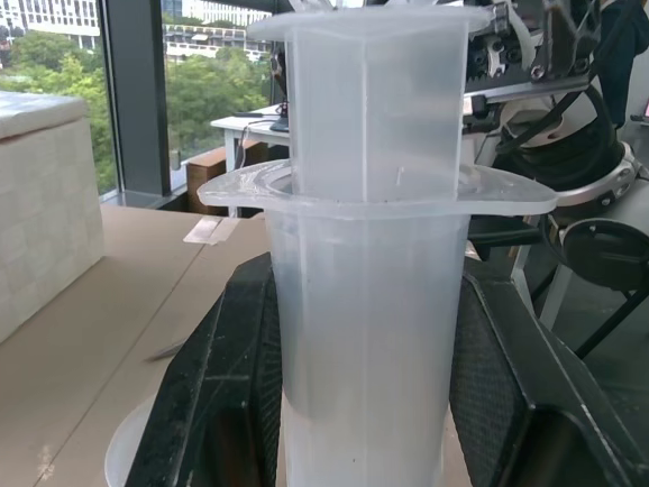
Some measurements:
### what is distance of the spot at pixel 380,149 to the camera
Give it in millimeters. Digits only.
66

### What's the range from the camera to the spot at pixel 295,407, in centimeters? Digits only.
8.5

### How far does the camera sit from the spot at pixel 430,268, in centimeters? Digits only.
7.0

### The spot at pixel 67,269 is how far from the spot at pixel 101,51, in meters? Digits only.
0.838

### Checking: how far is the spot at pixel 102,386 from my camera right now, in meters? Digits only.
0.328

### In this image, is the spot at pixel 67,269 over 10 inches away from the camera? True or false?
True.

